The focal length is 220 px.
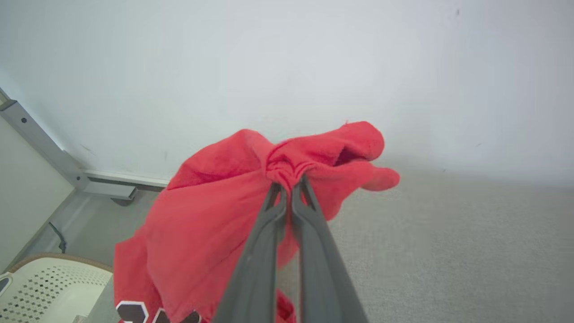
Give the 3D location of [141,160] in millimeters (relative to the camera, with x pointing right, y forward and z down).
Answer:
(-401, 603, 12)

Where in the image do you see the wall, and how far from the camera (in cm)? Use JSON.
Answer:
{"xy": [269, 54], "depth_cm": 36.3}

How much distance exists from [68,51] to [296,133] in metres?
0.466

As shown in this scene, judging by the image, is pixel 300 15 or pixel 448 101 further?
pixel 448 101

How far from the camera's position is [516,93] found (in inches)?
13.87

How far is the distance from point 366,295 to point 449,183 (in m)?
0.237

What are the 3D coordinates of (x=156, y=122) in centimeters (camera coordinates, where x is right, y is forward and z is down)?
(-29.5, 49.9, -7.8)

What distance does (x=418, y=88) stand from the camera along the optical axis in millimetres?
370

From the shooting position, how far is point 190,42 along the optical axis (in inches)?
14.38

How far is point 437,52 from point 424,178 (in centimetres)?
19.7

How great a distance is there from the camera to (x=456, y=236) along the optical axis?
0.904 feet

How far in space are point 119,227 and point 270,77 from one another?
2.090 ft

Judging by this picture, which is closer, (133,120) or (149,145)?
(133,120)

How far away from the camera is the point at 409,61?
1.125 feet

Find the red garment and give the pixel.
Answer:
(210, 224)

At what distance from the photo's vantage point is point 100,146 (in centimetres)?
57.8

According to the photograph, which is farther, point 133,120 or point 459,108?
point 133,120

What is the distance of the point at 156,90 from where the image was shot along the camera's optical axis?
43.9cm

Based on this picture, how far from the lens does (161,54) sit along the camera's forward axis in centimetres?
38.4
